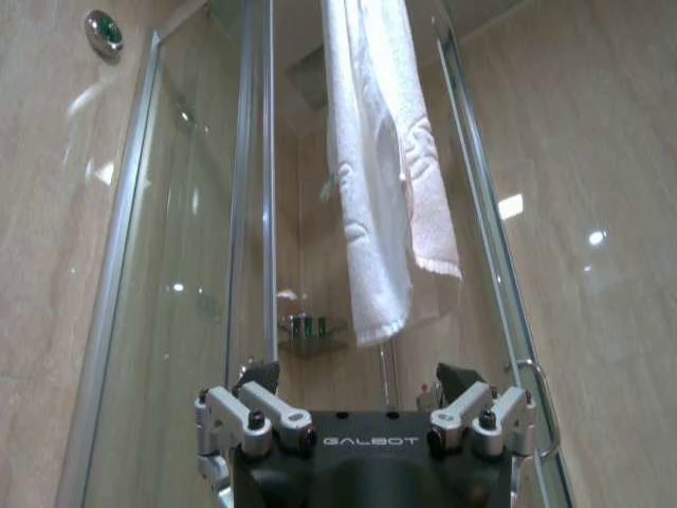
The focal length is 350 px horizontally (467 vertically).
Question: Where along the depth axis is the surface at (430, 288), counting from the camera?
A: 46.3 cm
B: 23.0 cm
C: 93.1 cm
D: 11.4 cm
Answer: A

Question: Checking: how far is the surface at (105, 195) from my camera right now?
A: 82.4 cm
B: 135.0 cm
Answer: A

Question: Quick sanity check: the surface at (569, 197) more than 70 cm out from the camera?
A: No
B: Yes
Answer: B

